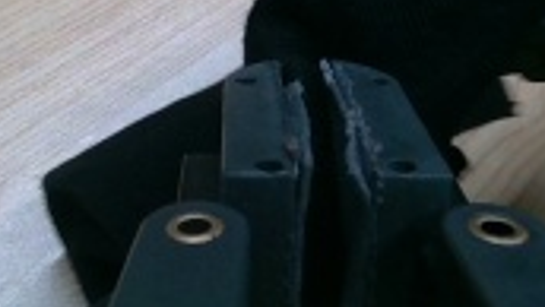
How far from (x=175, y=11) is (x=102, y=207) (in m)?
0.092

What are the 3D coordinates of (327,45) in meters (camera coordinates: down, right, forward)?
(-0.018, 0.009, 0.111)

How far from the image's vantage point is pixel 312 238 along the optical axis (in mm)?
91

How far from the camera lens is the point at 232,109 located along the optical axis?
93 millimetres

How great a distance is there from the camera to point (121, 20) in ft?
0.601

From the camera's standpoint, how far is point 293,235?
0.081 meters

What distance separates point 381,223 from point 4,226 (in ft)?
0.314

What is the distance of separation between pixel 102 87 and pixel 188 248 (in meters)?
0.109

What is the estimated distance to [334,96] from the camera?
0.097 meters

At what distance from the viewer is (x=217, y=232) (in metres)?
0.072

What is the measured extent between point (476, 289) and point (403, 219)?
0.016 metres

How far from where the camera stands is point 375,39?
4.13 inches

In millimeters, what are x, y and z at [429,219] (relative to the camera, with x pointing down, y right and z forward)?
(7, 18, 80)

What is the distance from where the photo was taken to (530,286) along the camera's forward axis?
0.065m

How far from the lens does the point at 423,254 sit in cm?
8.0

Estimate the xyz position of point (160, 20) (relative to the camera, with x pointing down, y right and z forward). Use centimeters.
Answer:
(-3.7, -3.1, 18.6)

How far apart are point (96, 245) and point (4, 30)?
0.273 feet
